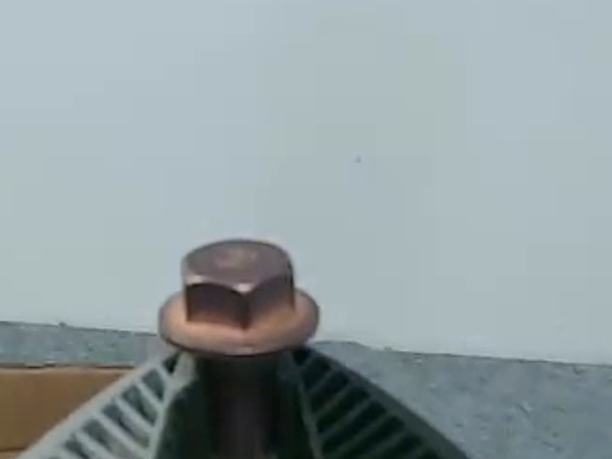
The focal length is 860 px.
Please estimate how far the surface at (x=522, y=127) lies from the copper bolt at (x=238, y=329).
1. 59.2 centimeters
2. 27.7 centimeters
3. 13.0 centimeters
1
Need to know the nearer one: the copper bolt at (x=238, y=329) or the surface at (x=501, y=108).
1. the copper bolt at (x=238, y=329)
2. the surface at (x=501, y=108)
1
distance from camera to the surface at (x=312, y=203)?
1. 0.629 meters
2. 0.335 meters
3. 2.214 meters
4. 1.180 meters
1
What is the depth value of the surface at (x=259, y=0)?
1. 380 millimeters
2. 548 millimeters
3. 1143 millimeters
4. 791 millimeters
2
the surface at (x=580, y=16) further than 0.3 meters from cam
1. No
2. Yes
2
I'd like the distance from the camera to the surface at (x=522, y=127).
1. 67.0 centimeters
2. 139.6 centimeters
1
